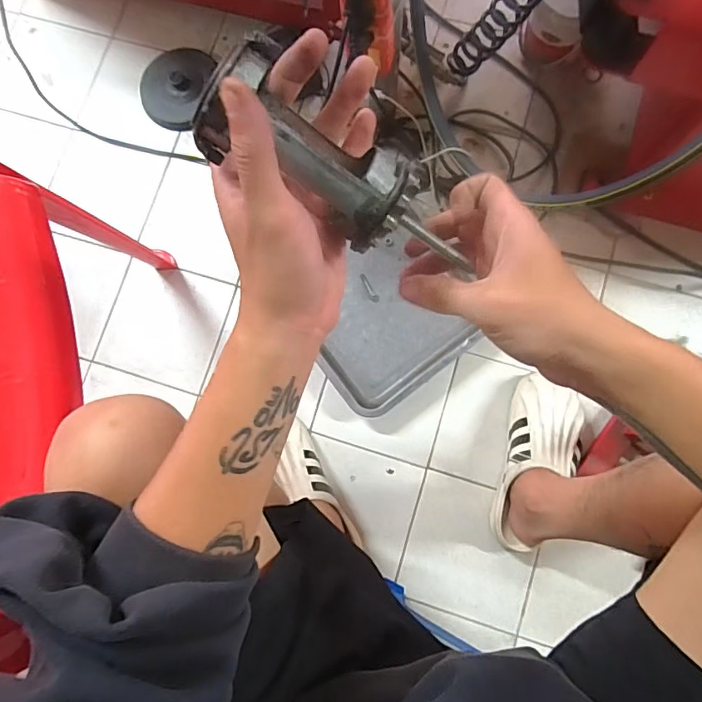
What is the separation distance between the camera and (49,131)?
3.229ft

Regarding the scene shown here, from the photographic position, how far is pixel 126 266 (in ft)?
3.005

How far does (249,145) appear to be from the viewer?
21.5cm

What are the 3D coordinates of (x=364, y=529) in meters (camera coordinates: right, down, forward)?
(0.022, 0.291, 0.807)

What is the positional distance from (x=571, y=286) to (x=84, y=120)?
108.8 centimetres

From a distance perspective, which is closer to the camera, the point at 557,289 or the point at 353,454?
the point at 557,289

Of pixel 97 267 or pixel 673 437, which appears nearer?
pixel 673 437

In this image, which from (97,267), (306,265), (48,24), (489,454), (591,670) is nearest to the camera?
(306,265)

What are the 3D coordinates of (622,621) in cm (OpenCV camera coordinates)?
(21.1, 21.1, 38.5)

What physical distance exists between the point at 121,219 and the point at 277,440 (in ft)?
3.027

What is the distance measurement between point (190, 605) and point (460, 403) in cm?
63.5

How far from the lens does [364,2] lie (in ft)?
1.962

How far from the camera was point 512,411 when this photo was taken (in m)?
0.794

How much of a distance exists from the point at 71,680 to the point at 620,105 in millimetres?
1129

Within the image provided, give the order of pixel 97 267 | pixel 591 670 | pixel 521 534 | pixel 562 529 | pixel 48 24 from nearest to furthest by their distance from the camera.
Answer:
pixel 591 670, pixel 562 529, pixel 521 534, pixel 97 267, pixel 48 24

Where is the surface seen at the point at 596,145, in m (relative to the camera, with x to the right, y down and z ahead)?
(0.448, -0.374, 0.901)

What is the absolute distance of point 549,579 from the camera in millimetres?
780

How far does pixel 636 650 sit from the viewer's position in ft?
1.208

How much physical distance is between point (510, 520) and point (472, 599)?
150mm

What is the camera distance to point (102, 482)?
315mm

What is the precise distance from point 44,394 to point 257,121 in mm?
386

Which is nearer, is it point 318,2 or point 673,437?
point 673,437

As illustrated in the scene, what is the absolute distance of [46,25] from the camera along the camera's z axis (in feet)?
3.438
